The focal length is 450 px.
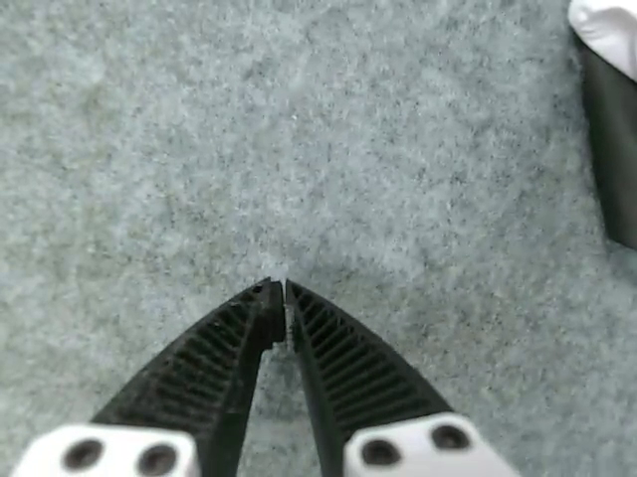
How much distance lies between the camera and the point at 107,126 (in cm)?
13.1

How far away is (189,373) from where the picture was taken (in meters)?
0.091

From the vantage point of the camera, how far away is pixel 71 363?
128mm

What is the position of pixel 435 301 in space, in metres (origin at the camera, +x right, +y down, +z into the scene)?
(0.039, 0.022, 0.143)

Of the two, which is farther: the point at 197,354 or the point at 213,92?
the point at 213,92

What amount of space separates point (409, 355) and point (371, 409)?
6.1cm

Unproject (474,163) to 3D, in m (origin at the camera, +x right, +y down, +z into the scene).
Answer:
(0.052, -0.022, 0.146)

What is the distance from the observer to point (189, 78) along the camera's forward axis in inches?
5.26

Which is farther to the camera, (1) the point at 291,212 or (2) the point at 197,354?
(1) the point at 291,212

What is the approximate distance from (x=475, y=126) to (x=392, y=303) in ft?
0.206

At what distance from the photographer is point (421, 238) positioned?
0.143m

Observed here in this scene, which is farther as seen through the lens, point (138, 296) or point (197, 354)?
point (138, 296)

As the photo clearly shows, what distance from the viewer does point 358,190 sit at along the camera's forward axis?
14.0 cm

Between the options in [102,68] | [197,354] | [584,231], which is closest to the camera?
[197,354]

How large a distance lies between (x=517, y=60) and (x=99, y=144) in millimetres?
133

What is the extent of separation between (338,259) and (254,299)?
33mm

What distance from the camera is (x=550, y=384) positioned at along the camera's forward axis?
14.8 centimetres

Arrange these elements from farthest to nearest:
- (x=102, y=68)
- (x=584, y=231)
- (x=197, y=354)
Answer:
(x=584, y=231) → (x=102, y=68) → (x=197, y=354)

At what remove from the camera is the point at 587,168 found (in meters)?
0.152

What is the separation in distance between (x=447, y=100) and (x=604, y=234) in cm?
7.0

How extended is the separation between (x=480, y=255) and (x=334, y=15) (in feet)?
0.290

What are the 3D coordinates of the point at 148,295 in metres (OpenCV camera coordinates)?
(-0.047, 0.018, 0.131)

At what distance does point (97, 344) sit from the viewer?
0.424 feet
